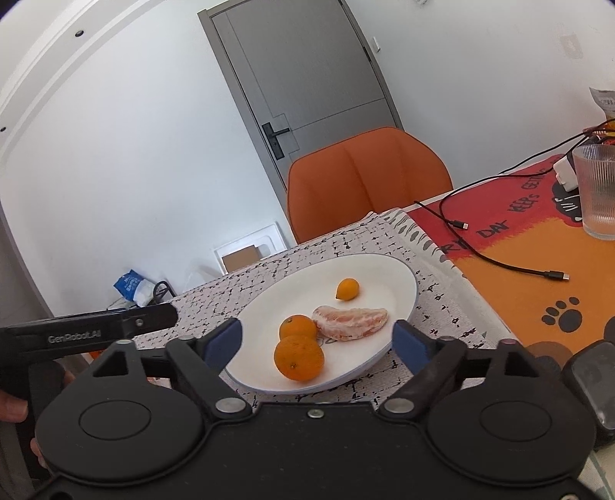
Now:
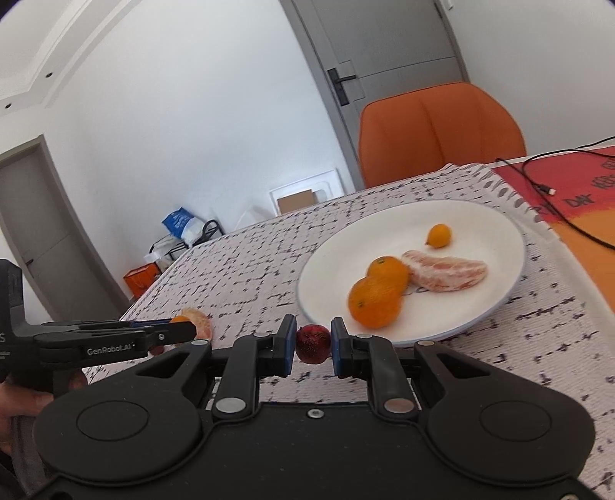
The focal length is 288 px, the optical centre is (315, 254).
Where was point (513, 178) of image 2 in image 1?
[427, 219]
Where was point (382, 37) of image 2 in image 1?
[313, 87]
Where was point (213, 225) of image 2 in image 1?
[163, 286]
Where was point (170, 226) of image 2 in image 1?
[121, 289]
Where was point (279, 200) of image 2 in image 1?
[224, 258]
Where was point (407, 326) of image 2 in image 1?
[320, 375]
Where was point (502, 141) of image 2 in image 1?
[427, 181]
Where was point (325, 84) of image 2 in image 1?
[261, 140]
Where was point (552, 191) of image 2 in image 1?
[465, 225]
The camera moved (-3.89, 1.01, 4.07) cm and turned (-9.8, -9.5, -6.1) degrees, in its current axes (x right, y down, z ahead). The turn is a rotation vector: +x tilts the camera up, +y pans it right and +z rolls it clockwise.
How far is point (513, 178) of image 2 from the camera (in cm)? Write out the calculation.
Same point in image 1: (427, 219)
Lens distortion: too large to triangulate
Depth by eye ≈ 35.8 cm
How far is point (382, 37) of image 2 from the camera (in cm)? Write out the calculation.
Same point in image 1: (313, 87)
Lens distortion: too large to triangulate
Depth by eye ≈ 124.5 cm
